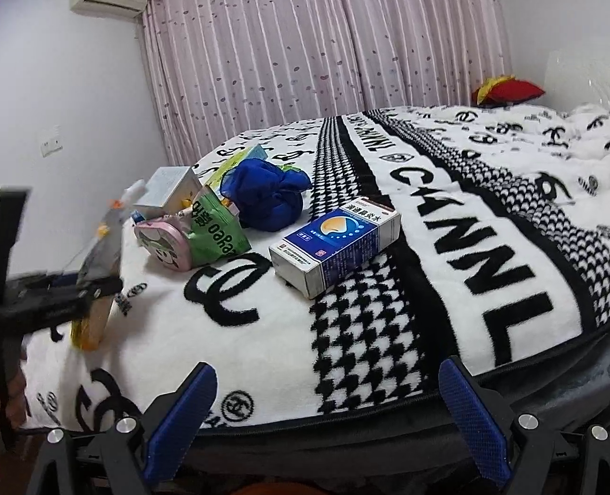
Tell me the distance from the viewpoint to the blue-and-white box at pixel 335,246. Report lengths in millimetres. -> Somewhere near 236 millimetres.
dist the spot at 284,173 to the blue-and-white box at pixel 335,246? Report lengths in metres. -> Estimated: 0.149 metres.
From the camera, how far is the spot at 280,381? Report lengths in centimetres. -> Maybe 19.0 centimetres.
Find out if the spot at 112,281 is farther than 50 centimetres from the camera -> No.
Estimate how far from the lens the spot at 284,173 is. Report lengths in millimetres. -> The spot at 284,173 sits about 345 millimetres away.
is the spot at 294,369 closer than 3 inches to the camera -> No.
